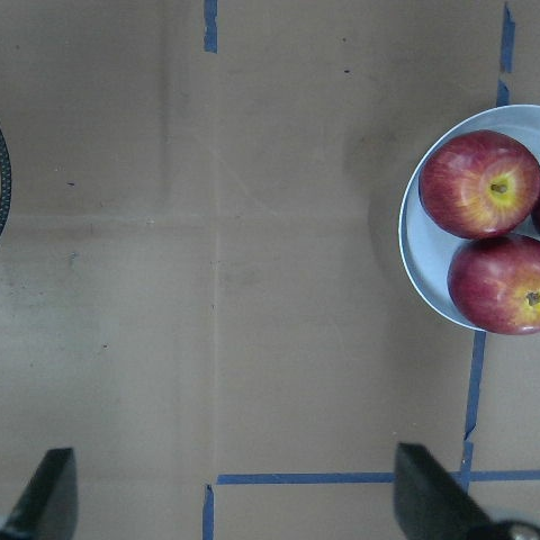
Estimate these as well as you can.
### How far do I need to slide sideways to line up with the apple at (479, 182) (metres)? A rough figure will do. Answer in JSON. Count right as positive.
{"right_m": 0.18}

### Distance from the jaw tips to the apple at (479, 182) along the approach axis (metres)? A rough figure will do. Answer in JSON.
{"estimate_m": 0.21}

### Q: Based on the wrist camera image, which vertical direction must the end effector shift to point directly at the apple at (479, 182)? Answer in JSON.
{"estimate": "up"}

